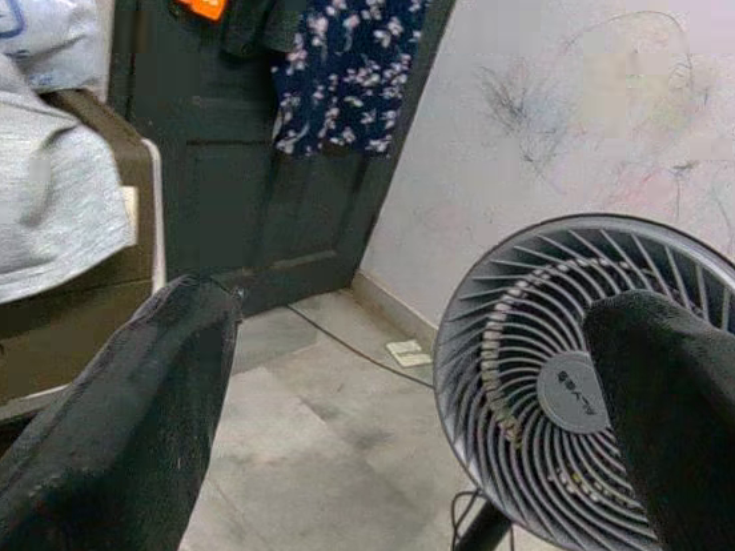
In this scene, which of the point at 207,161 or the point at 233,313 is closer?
the point at 233,313

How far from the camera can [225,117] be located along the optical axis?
1.016 meters

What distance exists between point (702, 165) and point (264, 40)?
0.857 meters

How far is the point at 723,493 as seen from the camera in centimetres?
6.5

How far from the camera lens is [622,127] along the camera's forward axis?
112.6cm

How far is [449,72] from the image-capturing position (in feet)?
4.394

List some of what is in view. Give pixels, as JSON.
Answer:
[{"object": "fan", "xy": [591, 381]}]

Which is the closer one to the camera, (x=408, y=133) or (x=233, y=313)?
(x=233, y=313)

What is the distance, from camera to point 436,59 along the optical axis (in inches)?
53.22

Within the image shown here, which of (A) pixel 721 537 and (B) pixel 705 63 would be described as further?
(B) pixel 705 63

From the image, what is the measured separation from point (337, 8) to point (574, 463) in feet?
2.743

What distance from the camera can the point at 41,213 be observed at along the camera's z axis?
1.179 ft

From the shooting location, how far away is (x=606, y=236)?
0.387 metres

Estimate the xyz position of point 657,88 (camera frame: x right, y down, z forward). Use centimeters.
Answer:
(57.7, -37.2, 107.6)

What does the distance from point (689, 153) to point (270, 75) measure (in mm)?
829

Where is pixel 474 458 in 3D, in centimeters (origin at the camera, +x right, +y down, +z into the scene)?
(9.2, 15.7, 46.1)

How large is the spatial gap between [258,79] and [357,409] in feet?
2.409

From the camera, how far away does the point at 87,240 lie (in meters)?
0.381
